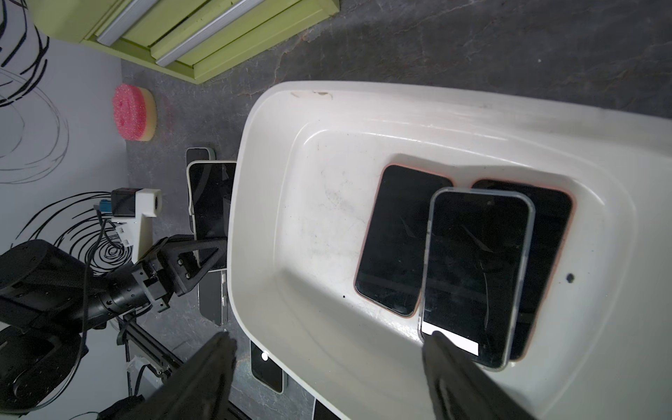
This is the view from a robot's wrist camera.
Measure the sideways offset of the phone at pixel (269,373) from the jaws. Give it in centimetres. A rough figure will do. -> Left 10cm
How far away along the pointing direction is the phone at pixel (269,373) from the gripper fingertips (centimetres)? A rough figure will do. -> About 17cm
